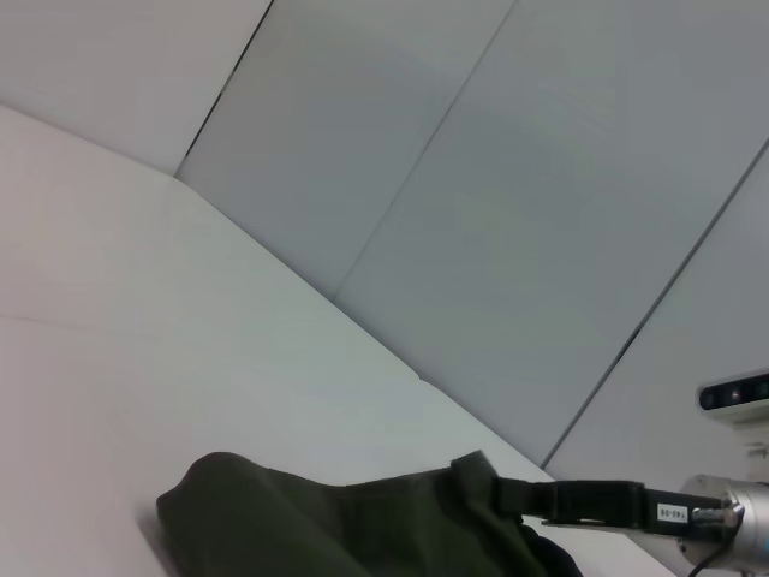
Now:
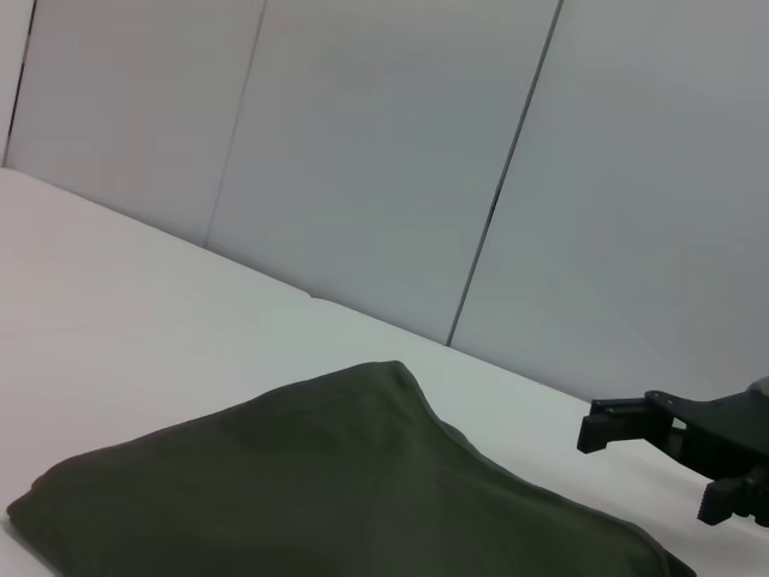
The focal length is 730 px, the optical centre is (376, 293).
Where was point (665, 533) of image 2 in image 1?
out of view
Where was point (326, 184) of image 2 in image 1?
[464, 275]
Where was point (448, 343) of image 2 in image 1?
[543, 465]
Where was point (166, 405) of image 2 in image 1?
[289, 447]
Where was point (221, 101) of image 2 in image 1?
[388, 174]
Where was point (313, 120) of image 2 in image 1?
[469, 213]
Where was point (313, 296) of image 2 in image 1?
[420, 377]
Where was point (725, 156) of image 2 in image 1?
out of view
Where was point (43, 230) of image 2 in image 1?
[201, 247]
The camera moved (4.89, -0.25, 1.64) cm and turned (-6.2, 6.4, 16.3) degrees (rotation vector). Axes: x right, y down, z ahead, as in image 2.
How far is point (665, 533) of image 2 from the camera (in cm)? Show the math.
In image 1: out of view, so can't triangulate
Estimated depth ≈ 53.0 cm
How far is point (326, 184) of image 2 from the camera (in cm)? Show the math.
In image 1: (464, 275)
Lens distortion: small
With the camera's turn undone = (464, 275) rotated by (6.2, -6.4, -16.3) degrees = (364, 184)
Shift in x = 364 − 326 = 38 px
Pixels from centre = 364 − 376 = -12 px
Depth = (focal length × move right − pixels from centre × move ahead) ÷ shift = (730 × 4.89 − (-12) × 1.64) ÷ 38 = (3569.7 − (-19.68)) ÷ 38 = 3589.38 ÷ 38 = 94.5 cm
